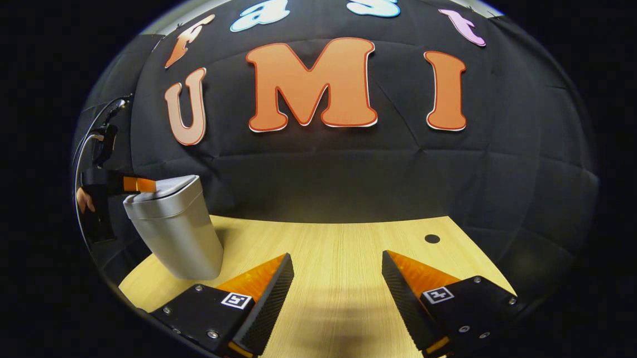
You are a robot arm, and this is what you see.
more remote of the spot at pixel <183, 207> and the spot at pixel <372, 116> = spot at pixel <372, 116>
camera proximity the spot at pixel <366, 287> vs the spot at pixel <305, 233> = spot at pixel <366, 287>
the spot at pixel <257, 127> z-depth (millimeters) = 492
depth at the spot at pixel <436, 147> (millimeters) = 458
